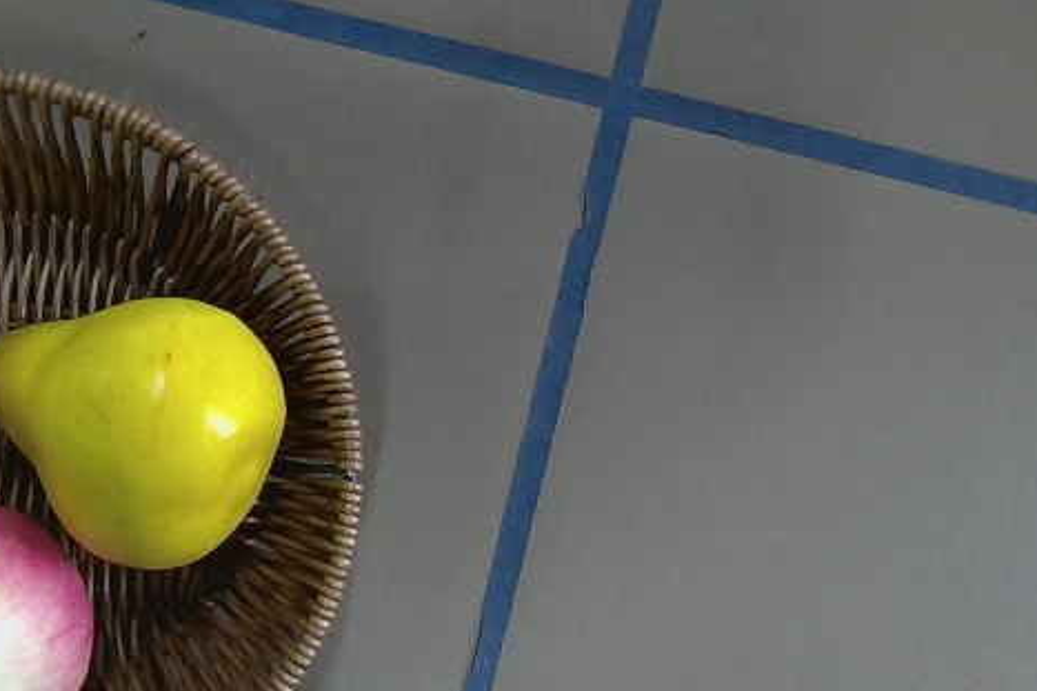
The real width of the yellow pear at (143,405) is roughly 7.1 centimeters.
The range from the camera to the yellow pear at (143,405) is 26.6 centimeters.
